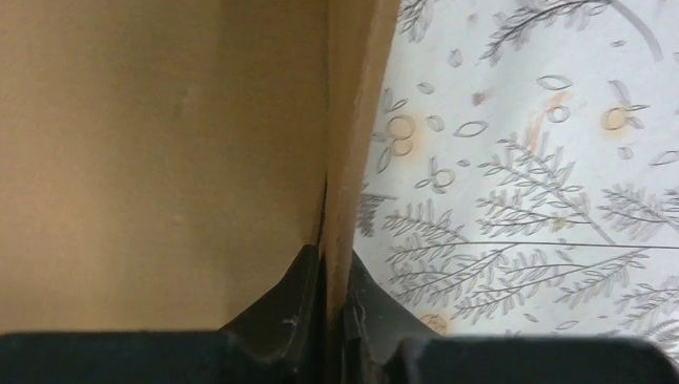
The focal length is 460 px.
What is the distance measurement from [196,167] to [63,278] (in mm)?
61

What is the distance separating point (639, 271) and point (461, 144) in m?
0.100

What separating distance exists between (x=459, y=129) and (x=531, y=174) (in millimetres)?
34

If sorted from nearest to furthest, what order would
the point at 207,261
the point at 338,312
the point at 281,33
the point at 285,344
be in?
the point at 285,344
the point at 338,312
the point at 281,33
the point at 207,261

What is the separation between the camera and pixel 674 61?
15.8 cm

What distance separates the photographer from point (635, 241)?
18.2 cm

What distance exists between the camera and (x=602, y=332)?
0.195 m

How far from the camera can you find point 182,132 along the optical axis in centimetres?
14.4

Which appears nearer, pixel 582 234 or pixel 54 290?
pixel 54 290

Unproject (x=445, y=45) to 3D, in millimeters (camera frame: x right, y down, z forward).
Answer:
(33, -46, 144)

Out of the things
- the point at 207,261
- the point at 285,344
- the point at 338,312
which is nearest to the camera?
the point at 285,344

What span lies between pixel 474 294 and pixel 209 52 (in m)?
0.130

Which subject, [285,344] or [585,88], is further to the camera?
[585,88]

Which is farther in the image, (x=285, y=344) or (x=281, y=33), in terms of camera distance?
(x=281, y=33)

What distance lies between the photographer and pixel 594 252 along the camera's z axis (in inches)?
7.09

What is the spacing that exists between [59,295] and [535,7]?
18.5 centimetres

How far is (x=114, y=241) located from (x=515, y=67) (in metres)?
0.146

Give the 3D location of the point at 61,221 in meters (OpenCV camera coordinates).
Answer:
(-0.092, 0.010, 0.147)

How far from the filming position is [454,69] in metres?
0.147

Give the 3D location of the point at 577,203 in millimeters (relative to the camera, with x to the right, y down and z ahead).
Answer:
(89, 4, 171)

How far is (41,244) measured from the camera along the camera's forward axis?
5.85 inches

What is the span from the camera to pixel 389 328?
8.0 centimetres

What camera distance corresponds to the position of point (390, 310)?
0.295 feet
